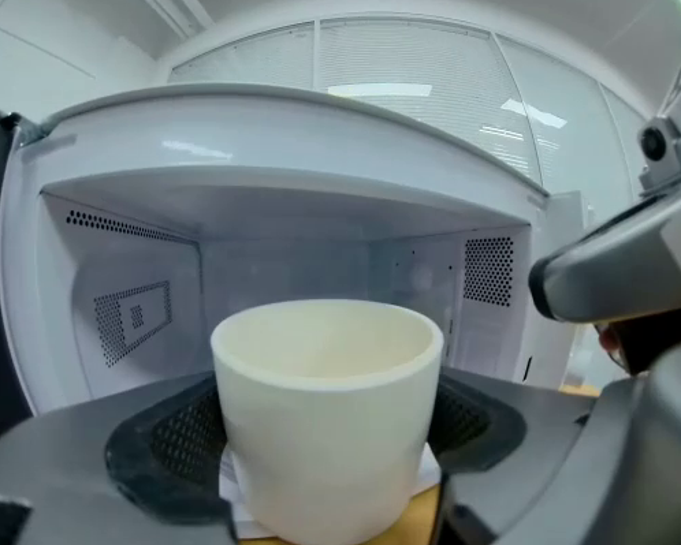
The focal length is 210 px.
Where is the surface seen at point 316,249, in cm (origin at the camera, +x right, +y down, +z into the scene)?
(-3.9, -3.8, 33.3)

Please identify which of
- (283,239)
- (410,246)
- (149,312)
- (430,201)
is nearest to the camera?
(430,201)

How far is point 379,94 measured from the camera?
2.266ft

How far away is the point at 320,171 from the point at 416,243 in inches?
8.24

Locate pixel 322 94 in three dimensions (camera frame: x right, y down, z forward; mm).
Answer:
(-6, -65, 60)

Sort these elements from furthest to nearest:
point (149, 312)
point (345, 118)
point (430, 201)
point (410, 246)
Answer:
1. point (410, 246)
2. point (149, 312)
3. point (430, 201)
4. point (345, 118)

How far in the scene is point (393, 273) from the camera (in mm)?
298

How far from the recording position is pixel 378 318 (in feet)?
0.360

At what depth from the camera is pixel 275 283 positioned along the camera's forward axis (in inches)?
12.71

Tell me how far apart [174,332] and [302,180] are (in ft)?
0.913

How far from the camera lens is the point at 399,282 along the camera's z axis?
28.4 cm

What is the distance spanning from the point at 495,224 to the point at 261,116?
0.563ft

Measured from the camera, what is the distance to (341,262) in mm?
347

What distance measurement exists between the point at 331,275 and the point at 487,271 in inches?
9.15

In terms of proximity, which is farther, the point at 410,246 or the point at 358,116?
the point at 410,246

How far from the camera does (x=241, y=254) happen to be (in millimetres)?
301

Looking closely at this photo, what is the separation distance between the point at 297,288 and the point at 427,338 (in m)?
0.271

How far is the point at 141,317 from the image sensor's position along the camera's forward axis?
15.2 cm

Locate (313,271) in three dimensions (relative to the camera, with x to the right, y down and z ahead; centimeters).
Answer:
(-4.4, -0.2, 33.7)

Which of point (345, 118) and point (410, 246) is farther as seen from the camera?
point (410, 246)

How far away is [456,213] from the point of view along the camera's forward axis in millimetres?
112

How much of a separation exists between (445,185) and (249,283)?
30.2 cm

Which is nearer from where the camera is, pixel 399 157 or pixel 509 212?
pixel 399 157
